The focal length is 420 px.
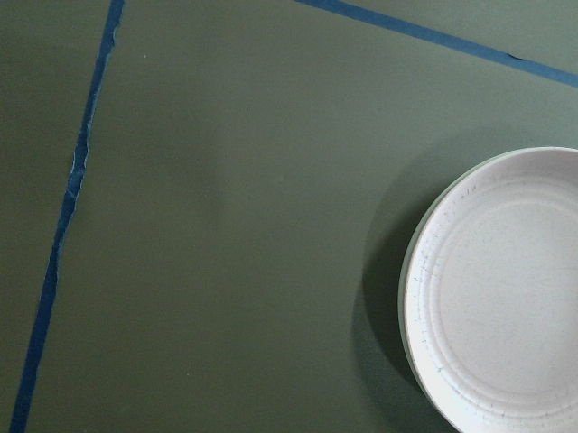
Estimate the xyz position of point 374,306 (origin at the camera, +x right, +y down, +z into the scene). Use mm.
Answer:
(65, 67, 321)

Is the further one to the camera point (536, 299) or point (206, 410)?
point (536, 299)

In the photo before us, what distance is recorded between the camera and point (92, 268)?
29.3 centimetres

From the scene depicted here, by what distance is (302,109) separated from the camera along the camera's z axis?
314 mm

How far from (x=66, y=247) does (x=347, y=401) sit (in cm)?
23.2

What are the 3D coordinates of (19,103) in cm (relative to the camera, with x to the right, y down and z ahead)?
(-18.6, -8.0, 28.8)

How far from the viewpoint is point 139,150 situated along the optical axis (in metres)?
0.298

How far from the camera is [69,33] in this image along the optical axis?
292mm

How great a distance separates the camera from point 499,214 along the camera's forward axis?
1.070ft

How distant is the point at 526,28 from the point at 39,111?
378 mm

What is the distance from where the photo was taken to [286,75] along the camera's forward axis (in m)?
0.313

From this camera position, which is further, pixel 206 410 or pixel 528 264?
pixel 528 264

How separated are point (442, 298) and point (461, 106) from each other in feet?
0.495

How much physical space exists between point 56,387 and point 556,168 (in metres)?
0.395

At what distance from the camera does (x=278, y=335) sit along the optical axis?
311 mm

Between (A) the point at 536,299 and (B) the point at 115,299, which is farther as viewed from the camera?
(A) the point at 536,299

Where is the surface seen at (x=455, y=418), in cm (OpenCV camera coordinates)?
(12.2, 14.6, 30.7)

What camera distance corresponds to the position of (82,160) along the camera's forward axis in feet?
0.956

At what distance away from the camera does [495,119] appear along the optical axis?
1.101 feet

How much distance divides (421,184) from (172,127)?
0.631ft

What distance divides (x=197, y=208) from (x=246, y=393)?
0.457ft
